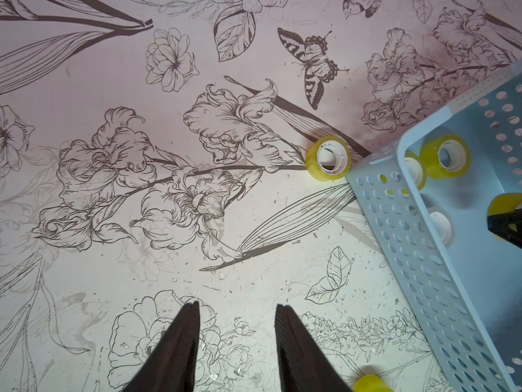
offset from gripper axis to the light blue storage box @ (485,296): right: 12.0 in / down: 5.6 in
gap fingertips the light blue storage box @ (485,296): 14.1 in
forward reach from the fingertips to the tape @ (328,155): 7.2 in
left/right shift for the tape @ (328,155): right: 4.1 in
